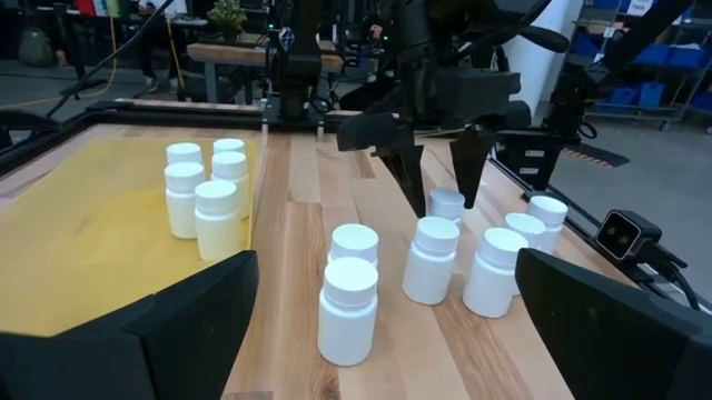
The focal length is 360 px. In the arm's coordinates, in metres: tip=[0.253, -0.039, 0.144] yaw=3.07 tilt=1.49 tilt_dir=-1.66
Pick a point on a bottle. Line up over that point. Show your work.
Bottle: at (347, 295)
Spot straight below the gripper: below the picture
Error right in the picture ≈ -0.009 m
Error up in the picture ≈ 0.091 m
Picture right, in the arm's axes = (cos(yaw), sin(yaw)) = (cos(3.07), sin(3.07)) = (-0.997, 0.072)
Picture up, in the arm's axes = (-sin(yaw), cos(yaw)) = (-0.072, -0.997)
Move = error right · picture right + error up · picture up = -0.009 · (-0.997, 0.072) + 0.091 · (-0.072, -0.997) = (0.002, -0.091) m
Target = tip + move = (0.253, -0.039) + (0.002, -0.091) = (0.255, -0.130) m
Length of the move = √(0.002² + (-0.091)²) = 0.091 m
Lined up to begin with (within 0.02 m)? 0.091 ≥ 0.02, so no
